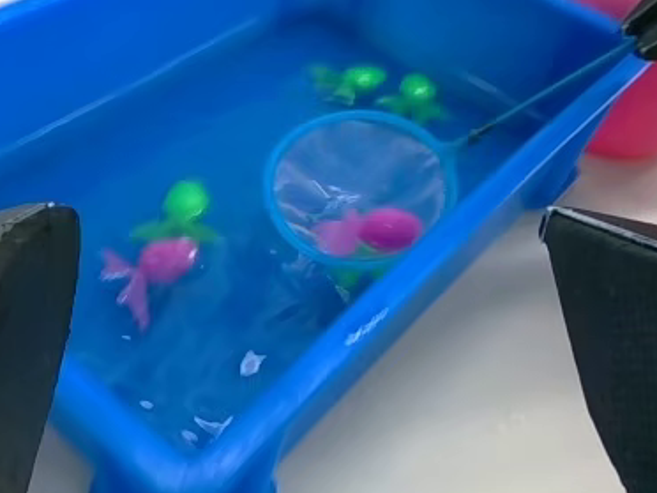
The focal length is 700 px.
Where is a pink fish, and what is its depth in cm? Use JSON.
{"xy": [389, 228], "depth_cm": 26.1}
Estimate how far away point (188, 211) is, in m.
0.276
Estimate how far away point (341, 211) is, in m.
0.269
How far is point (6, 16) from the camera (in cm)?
25.7
